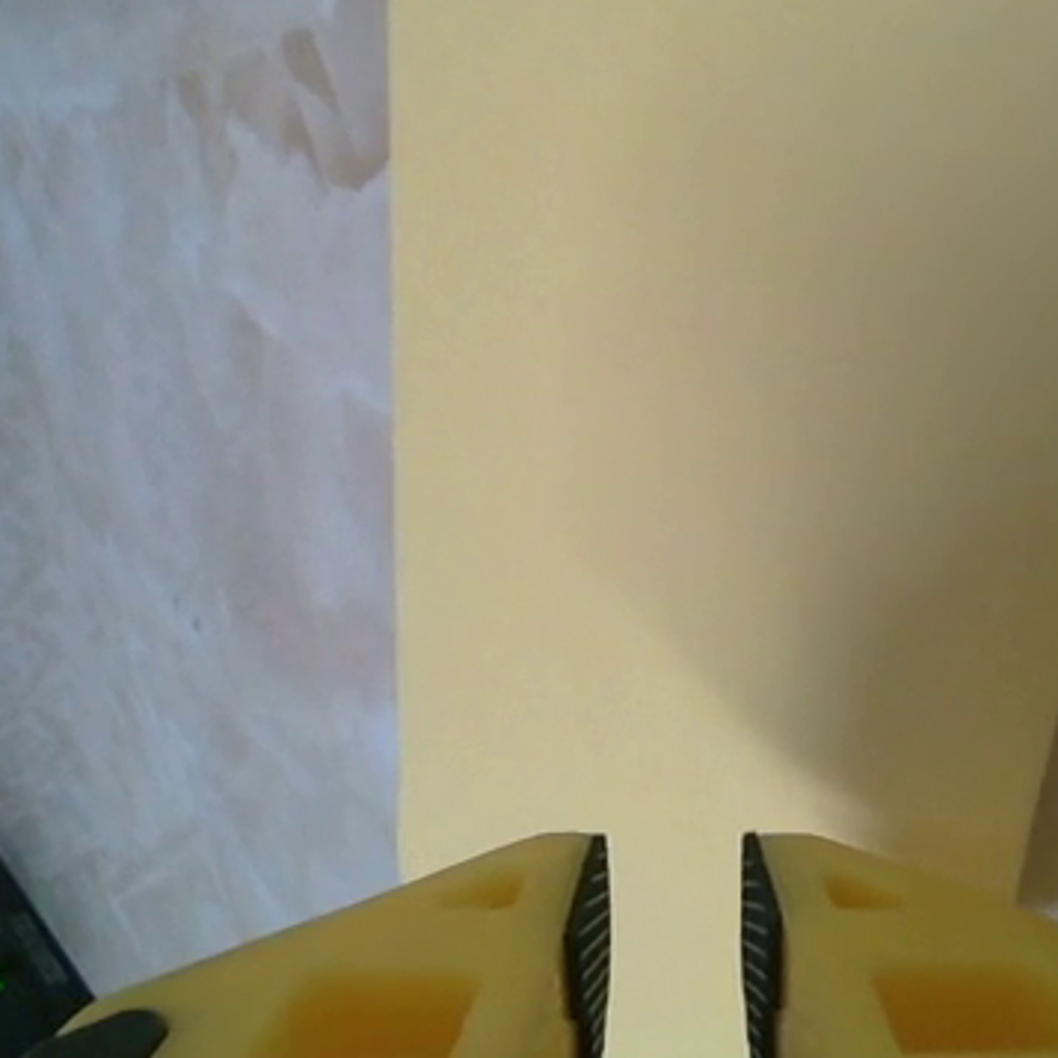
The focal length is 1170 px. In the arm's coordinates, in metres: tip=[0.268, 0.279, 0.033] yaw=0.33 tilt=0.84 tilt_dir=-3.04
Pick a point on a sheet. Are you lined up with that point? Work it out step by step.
Sheet: pixel (789, 318)
Where the gripper would land if it went straight down: (856, 782)
Offset right in the picture ≈ -0.009 m
Offset up in the picture ≈ 0.042 m
Picture right, in the arm's axes = (cos(yaw), sin(yaw)) = (cos(0.33), sin(0.33)) = (0.946, 0.324)
Picture up, in the arm's axes = (-sin(yaw), cos(yaw)) = (-0.324, 0.946)
Move = offset right × picture right + offset up × picture up = -0.009 × (0.946, 0.324) + 0.042 × (-0.324, 0.946) = (-0.022, 0.037) m
Target = tip + move = (0.268, 0.279) + (-0.022, 0.037) = (0.246, 0.316) m
Distance to move = √((-0.022)² + 0.037²) = 0.043 m
Lined up (within 0.02 m)? 0.043 ≥ 0.02, so no
